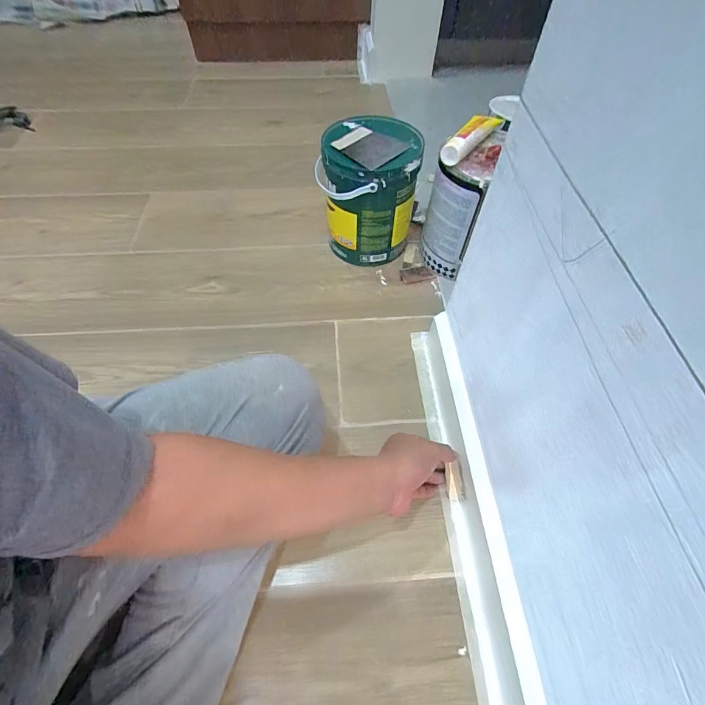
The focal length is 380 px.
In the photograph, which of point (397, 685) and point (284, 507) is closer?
point (284, 507)

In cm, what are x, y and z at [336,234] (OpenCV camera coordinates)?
(-3.1, -22.6, 73.9)

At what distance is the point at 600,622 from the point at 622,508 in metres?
0.096

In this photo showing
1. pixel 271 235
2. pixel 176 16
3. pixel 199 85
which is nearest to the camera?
pixel 271 235

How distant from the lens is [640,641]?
237 millimetres

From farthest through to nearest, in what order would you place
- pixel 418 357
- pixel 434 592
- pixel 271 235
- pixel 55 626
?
pixel 271 235 → pixel 418 357 → pixel 434 592 → pixel 55 626

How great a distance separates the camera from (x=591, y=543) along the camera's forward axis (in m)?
0.280

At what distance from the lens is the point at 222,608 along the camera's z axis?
40.1cm

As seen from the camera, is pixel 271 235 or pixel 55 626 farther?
pixel 271 235

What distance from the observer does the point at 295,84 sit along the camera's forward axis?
1178 millimetres

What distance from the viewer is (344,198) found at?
628 millimetres

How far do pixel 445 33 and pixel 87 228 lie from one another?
117.5 cm

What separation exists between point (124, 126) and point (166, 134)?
0.134m

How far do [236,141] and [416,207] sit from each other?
53.1 centimetres

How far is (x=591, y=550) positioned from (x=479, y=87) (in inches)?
50.21

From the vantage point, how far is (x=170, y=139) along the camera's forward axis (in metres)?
1.033

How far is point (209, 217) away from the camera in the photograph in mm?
874

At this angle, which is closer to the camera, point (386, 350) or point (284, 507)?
point (284, 507)

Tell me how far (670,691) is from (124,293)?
2.813ft

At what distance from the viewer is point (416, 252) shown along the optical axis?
2.585ft

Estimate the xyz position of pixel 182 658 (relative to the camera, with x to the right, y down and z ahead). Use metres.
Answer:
(-0.167, 0.301, 0.378)

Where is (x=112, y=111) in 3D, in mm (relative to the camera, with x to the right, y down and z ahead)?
(-699, -701, 1118)

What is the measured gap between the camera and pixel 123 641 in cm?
38.4
